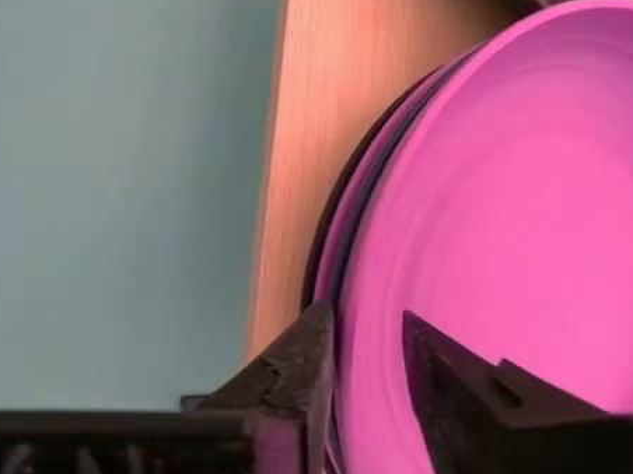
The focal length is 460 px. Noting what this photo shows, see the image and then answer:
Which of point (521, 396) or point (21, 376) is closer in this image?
point (521, 396)

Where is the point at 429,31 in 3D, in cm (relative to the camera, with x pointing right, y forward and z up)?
(4.6, 18.5, 8.4)

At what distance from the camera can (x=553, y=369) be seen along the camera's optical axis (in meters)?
0.186

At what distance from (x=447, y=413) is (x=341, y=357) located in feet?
0.114

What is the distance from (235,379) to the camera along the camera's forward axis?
68 millimetres

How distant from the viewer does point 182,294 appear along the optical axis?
11.42 inches

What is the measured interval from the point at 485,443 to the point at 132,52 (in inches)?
11.33

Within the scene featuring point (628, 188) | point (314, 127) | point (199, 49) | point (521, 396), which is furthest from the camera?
point (199, 49)

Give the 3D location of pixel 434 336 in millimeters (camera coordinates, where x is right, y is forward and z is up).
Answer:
(22, 85, -19)

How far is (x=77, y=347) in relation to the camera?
267mm

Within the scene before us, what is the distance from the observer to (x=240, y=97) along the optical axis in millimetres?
301

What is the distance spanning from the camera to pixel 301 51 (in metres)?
0.161

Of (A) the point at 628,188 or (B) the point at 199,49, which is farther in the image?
(B) the point at 199,49

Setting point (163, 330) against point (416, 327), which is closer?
point (416, 327)

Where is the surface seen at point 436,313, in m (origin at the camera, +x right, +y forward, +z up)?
(0.044, 0.165, -0.028)

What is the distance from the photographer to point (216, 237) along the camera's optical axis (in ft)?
0.977

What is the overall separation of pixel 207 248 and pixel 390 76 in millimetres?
170

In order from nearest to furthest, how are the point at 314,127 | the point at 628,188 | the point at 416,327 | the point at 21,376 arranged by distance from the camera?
the point at 416,327
the point at 314,127
the point at 628,188
the point at 21,376

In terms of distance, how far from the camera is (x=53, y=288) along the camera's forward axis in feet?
0.856

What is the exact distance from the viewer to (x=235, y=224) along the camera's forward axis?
0.303m

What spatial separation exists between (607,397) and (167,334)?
24.0 cm

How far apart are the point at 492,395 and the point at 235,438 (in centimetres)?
4.2

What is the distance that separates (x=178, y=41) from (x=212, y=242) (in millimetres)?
129
